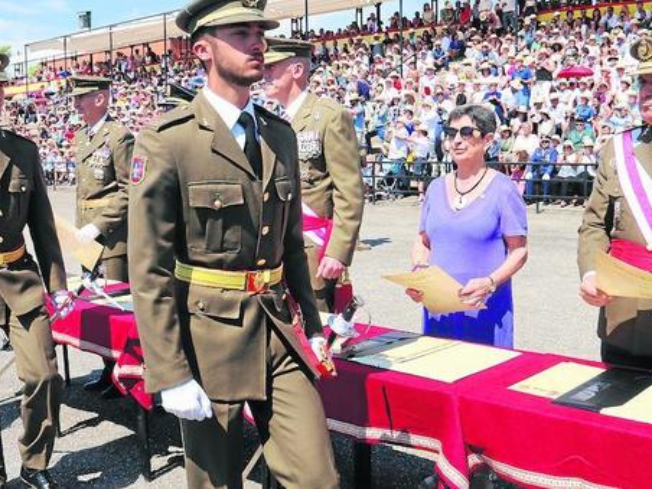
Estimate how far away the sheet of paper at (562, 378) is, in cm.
301.9
